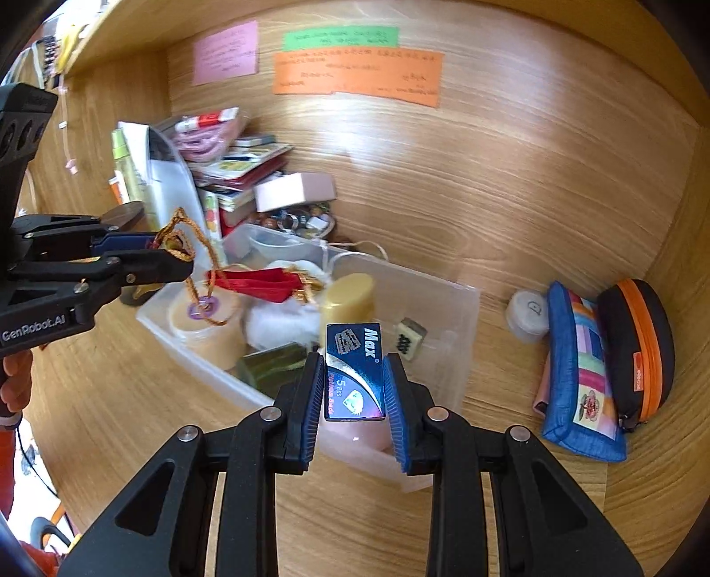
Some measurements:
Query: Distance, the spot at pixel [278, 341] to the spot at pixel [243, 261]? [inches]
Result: 4.9 inches.
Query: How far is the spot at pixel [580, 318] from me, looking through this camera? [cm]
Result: 21.0 centimeters.
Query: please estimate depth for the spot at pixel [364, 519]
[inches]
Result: 5.9 inches.
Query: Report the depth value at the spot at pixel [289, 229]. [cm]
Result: 30.5 centimeters.
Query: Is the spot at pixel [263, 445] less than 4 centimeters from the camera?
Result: No.
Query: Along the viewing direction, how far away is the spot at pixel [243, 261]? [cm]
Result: 30.1 centimeters.
